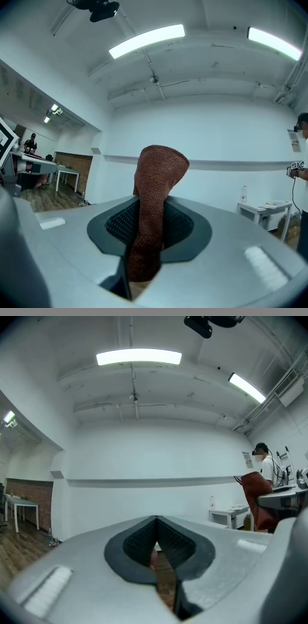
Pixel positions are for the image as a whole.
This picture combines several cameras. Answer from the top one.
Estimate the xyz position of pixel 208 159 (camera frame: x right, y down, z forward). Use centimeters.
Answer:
(87.9, 8.5, 132.4)

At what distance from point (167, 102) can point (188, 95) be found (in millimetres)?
524

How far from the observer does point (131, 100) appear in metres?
2.219

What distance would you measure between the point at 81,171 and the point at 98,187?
46.04 inches

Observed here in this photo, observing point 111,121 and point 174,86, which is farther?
point 111,121

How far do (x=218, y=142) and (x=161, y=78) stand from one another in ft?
5.943

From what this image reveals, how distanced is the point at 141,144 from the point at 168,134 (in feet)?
1.862

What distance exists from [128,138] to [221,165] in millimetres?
1931

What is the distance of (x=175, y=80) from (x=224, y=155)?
65.94 inches

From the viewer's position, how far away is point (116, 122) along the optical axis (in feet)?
7.632

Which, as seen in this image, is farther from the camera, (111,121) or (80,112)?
(111,121)

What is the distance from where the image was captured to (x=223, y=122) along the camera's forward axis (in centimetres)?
138.4

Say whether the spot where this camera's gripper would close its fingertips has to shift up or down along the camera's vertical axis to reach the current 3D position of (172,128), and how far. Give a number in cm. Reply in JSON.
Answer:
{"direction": "up", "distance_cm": 53.3}

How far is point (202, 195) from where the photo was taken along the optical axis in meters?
1.321

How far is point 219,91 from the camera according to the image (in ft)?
4.840

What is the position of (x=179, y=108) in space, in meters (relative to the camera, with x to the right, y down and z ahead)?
(0.548, -0.972, 1.782)

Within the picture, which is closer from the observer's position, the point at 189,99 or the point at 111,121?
the point at 189,99

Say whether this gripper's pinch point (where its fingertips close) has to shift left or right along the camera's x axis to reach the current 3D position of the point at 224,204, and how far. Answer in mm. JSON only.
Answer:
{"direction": "right", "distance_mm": 1154}

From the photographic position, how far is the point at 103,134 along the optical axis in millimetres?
2187

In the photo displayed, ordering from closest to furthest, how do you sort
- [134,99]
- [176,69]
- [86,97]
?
[176,69] → [86,97] → [134,99]

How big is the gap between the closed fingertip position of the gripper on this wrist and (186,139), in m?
1.583

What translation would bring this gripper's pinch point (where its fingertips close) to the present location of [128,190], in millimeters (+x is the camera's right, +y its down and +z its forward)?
(-528, 716, 1694)

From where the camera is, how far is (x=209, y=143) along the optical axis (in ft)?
4.547

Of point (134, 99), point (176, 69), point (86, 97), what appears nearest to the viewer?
point (176, 69)

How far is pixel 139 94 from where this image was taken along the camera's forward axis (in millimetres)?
1991

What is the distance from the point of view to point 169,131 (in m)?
1.702

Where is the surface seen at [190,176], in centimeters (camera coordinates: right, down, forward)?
(62.6, 39.1, 148.3)
